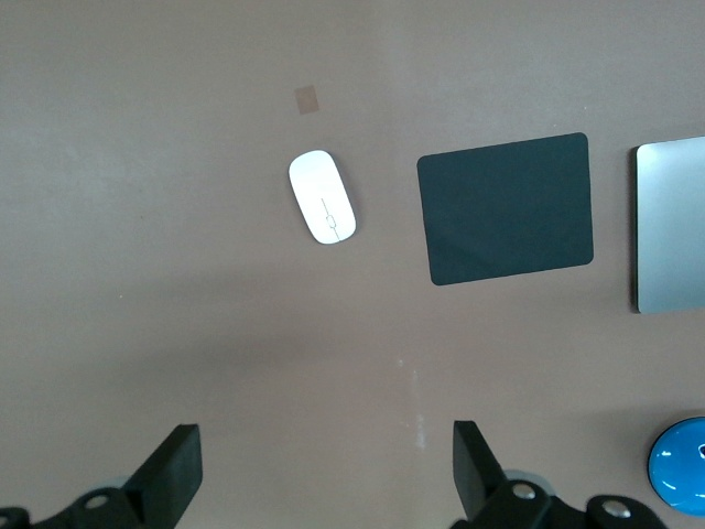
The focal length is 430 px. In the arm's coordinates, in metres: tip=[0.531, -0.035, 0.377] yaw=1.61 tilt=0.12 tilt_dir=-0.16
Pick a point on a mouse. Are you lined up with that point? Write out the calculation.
Mouse: pixel (320, 190)
Going straight down, the gripper lands at: (354, 256)
Gap right in the picture ≈ -0.040 m
Gap up in the picture ≈ 0.085 m
Picture right, in the arm's axes = (cos(yaw), sin(yaw)) = (cos(1.61), sin(1.61)) = (-0.039, 0.999)
Picture up, in the arm's axes = (-sin(yaw), cos(yaw)) = (-0.999, -0.039)
Move = gap right × picture right + gap up × picture up = -0.040 × (-0.039, 0.999) + 0.085 × (-0.999, -0.039) = (-0.083, -0.043) m
Goal = tip + move = (0.531, -0.035) + (-0.083, -0.043) = (0.448, -0.078) m
Distance to move = √((-0.083)² + (-0.043)²) = 0.093 m
Lined up (within 0.02 m)? 0.093 ≥ 0.02, so no
